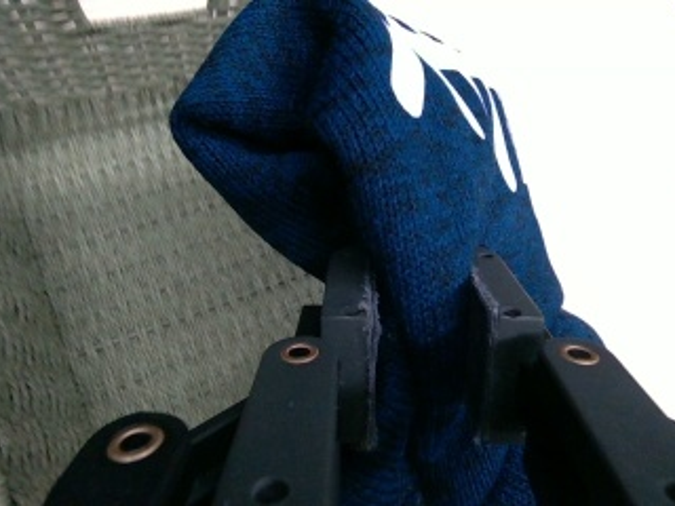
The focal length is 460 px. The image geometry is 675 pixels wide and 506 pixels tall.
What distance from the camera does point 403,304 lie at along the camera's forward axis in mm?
89

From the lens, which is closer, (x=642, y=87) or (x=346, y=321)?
(x=346, y=321)

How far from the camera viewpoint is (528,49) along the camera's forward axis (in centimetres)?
49.2

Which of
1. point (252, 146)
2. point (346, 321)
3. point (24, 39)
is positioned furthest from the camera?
point (24, 39)

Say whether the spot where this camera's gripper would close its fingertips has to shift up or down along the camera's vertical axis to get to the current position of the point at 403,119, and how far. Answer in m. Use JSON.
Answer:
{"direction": "up", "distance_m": 0.034}

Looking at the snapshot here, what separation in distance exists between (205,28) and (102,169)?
0.131 meters

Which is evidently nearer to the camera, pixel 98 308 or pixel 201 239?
pixel 98 308

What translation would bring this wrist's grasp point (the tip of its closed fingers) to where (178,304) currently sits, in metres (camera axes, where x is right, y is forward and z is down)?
(-0.128, 0.216, 0.029)

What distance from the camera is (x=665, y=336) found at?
1.321 feet

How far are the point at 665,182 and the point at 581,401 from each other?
20.85 inches

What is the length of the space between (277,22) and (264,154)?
0.028m

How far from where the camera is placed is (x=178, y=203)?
35.3 cm

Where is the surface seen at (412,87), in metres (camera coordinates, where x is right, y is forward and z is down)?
(0.016, 0.093, -0.034)

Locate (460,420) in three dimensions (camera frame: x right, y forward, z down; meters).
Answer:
(0.026, 0.093, 0.035)

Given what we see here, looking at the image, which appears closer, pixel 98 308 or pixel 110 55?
pixel 98 308

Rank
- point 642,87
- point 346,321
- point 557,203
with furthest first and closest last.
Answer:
point 642,87, point 557,203, point 346,321

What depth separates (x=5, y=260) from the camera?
271 mm

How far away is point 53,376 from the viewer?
0.895 ft

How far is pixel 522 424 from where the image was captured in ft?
0.254

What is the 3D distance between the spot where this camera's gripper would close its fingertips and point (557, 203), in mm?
376

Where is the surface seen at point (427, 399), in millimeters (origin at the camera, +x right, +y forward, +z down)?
(18, 92, 30)

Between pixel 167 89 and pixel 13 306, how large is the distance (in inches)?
8.20

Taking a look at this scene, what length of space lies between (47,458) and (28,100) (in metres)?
0.259

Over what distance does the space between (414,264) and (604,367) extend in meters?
0.037

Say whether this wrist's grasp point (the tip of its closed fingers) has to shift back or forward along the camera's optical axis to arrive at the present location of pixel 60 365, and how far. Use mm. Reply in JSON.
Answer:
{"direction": "forward", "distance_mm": 176}

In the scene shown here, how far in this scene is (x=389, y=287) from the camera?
0.091 m

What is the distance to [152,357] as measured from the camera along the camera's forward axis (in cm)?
31.4
